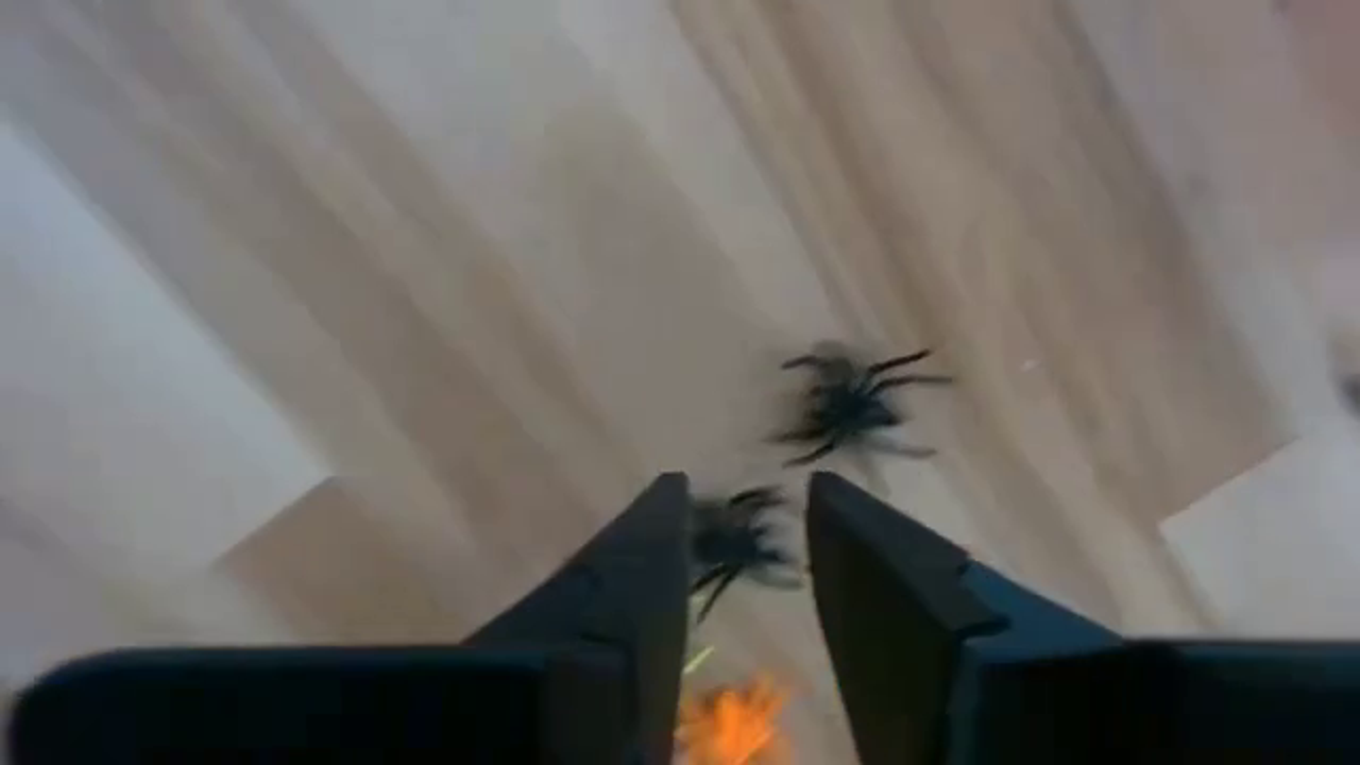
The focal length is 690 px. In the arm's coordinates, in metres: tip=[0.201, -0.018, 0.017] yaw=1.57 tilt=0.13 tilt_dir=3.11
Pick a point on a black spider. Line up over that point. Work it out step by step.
Black spider: pixel (846, 411)
Going straight down, the gripper lands at: (745, 440)
Gap right in the picture: about 0.020 m
Gap up in the picture: about 0.006 m
Picture right, in the arm's axes = (cos(yaw), sin(yaw)) = (cos(1.57), sin(1.57)) = (0.001, 1.000)
Picture up, in the arm's axes = (-sin(yaw), cos(yaw)) = (-1.000, 0.001)
Move = gap right * picture right + gap up * picture up = 0.020 * (0.001, 1.000) + 0.006 * (-1.000, 0.001) = (-0.006, 0.020) m
New position = tip + move = (0.201, -0.018) + (-0.006, 0.020) = (0.195, 0.002) m
Distance to move = sqrt((-0.006)^2 + 0.020^2) = 0.021 m
Lined up before moving (within 0.02 m)? 0.021 >= 0.02, so no
